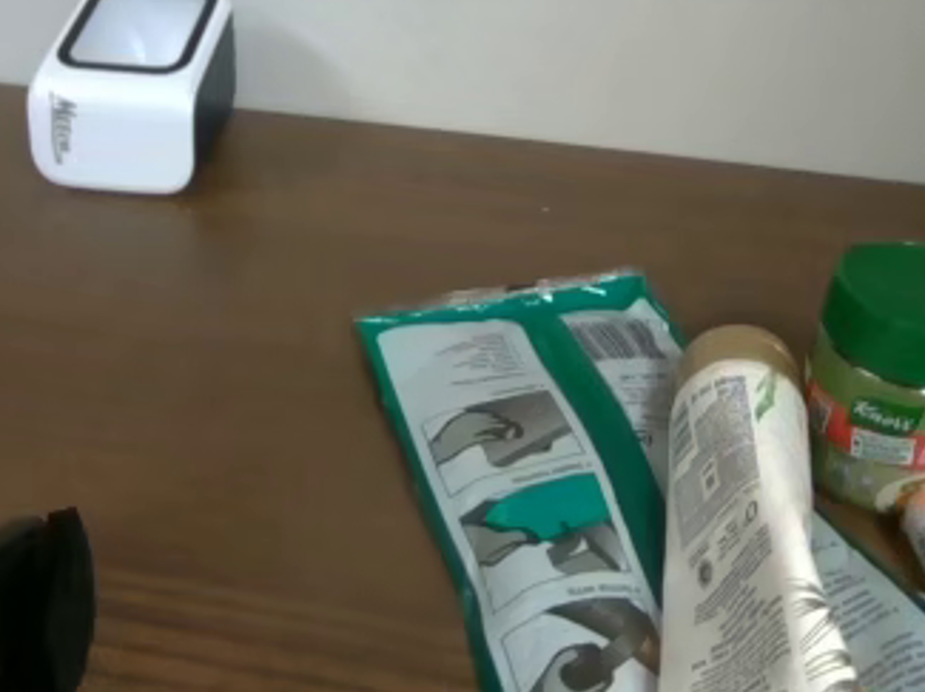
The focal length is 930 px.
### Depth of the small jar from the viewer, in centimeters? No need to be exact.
approximately 31 cm

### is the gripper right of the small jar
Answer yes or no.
no

